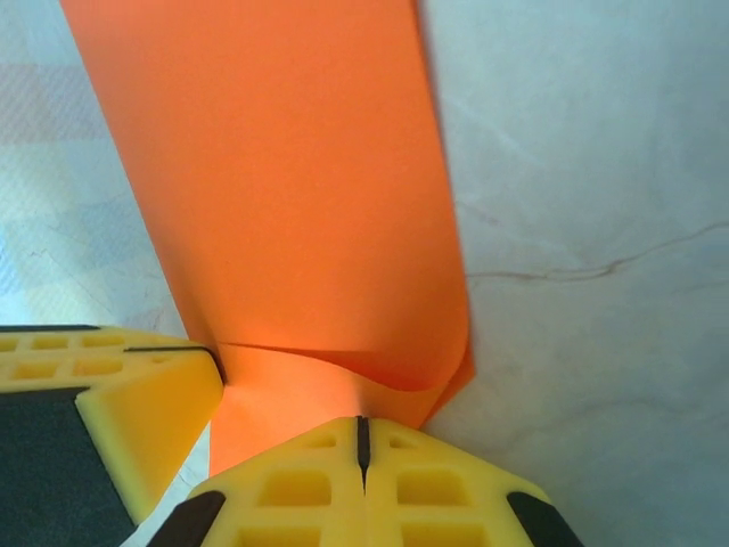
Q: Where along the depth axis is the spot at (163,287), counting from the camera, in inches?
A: 5.4 inches from the camera.
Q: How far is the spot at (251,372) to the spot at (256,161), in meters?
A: Just about 0.057 meters.
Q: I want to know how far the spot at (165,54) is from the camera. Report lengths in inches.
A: 3.8 inches or so.
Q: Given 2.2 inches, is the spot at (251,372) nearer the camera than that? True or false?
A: False.
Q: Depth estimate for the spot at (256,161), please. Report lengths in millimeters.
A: Looks like 89 millimeters.
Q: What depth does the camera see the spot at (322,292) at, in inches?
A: The camera is 3.5 inches from the spot at (322,292).
